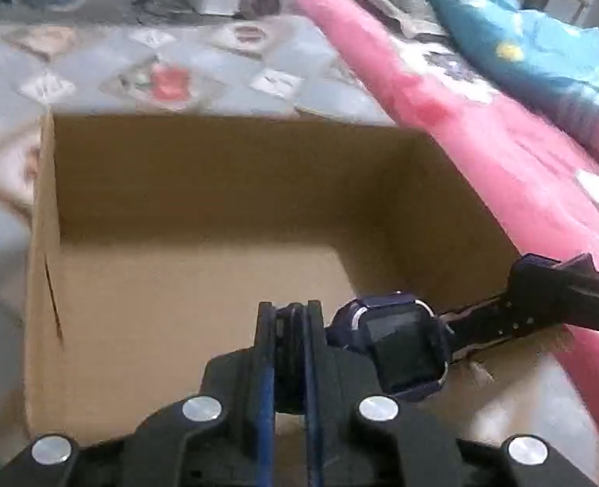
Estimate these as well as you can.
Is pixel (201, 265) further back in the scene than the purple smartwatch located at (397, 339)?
yes
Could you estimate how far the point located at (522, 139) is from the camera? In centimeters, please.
66.4cm
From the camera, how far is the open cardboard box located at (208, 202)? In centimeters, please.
39.1cm
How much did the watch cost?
Can't tell from the photo.
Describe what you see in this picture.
A black gripper holds a dark watch with a square face over an open cardboard box, with a patterned surface and pink and blue fabric behind it.
